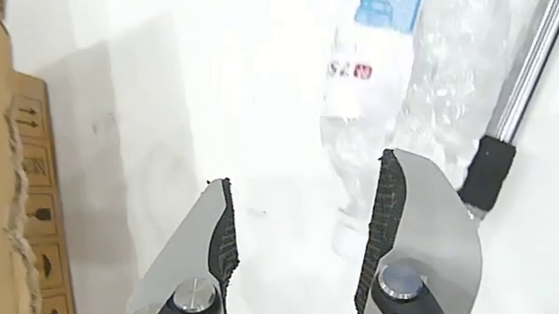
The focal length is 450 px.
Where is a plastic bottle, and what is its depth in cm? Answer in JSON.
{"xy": [417, 63], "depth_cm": 19.4}
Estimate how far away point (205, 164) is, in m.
0.294
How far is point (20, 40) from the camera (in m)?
0.388
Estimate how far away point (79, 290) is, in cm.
34.1
